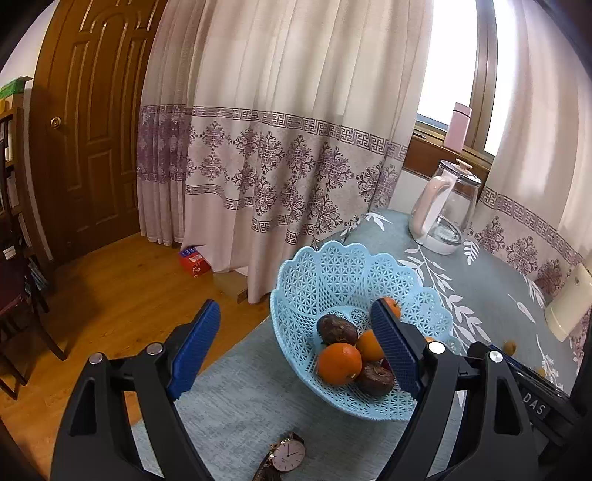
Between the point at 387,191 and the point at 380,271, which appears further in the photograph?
the point at 387,191

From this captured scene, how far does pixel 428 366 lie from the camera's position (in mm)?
64

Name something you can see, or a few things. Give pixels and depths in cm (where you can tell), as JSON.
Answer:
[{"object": "pink bottle", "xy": [458, 126], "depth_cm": 48.8}, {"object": "wristwatch", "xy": [285, 457]}, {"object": "pink handle", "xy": [425, 207], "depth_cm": 38.3}, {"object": "light blue lattice basket", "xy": [326, 274], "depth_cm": 27.1}]

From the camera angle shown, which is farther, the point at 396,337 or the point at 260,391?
the point at 260,391

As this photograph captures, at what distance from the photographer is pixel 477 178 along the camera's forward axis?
0.367 m

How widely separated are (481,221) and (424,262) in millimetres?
324

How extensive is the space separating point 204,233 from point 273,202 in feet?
1.974

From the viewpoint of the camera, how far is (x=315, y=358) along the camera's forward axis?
0.195 meters

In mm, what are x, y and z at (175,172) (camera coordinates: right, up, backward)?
(-673, 398, -1129)

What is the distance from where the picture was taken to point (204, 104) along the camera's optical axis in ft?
2.801

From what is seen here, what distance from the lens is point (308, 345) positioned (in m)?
0.207

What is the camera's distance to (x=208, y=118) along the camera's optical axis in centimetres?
90.1

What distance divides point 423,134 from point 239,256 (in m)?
0.995

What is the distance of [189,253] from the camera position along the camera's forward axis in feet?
4.109

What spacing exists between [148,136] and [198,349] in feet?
4.447

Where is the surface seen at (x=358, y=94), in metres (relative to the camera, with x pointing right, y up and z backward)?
(0.190, 0.434, -0.547)

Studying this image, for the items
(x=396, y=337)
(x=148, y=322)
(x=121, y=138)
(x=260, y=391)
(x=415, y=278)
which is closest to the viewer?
(x=396, y=337)

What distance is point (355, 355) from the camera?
0.168 meters
